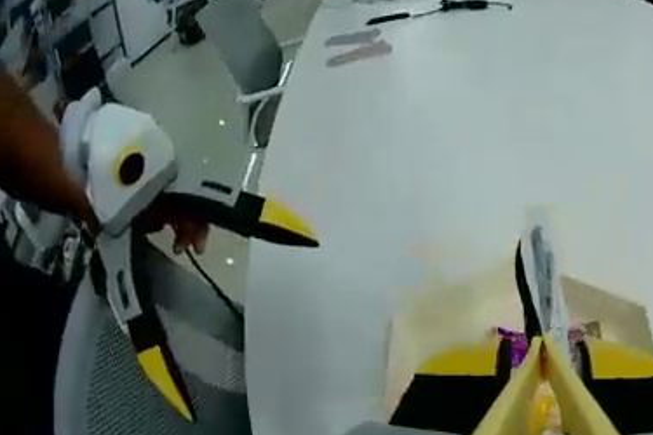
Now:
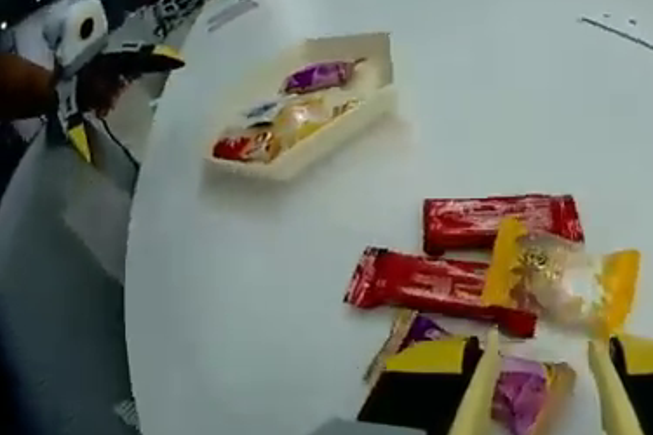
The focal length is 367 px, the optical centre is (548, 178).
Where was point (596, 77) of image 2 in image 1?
out of view
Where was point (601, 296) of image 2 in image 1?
out of view
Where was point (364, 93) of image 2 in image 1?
hidden
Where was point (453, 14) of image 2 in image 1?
out of view
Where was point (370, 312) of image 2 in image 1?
out of view
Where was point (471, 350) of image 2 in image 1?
on the gripper
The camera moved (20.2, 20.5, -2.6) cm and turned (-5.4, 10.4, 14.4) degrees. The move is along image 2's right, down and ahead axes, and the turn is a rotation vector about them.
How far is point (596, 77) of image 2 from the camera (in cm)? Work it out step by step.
Same point in image 1: out of view, so can't triangulate
Estimated depth: about 32.5 cm
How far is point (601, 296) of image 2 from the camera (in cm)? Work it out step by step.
Same point in image 1: out of view, so can't triangulate
Estimated depth: about 16.0 cm
